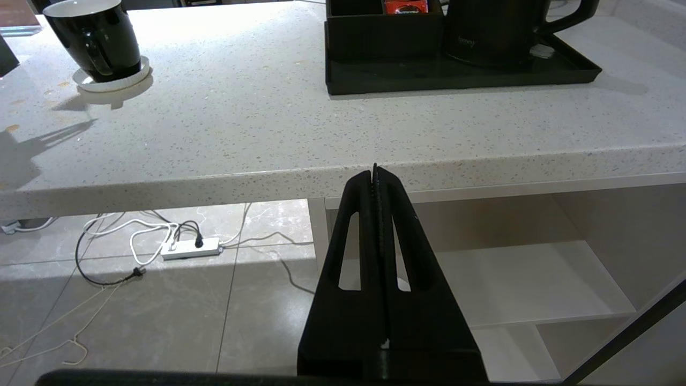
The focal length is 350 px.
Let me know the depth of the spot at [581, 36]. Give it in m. 0.496 m
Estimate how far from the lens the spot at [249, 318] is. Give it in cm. 109.7 cm
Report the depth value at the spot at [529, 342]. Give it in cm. 93.2 cm
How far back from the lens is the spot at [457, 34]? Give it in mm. 460 mm
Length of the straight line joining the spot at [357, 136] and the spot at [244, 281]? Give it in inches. 38.3 in
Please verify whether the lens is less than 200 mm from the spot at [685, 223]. no
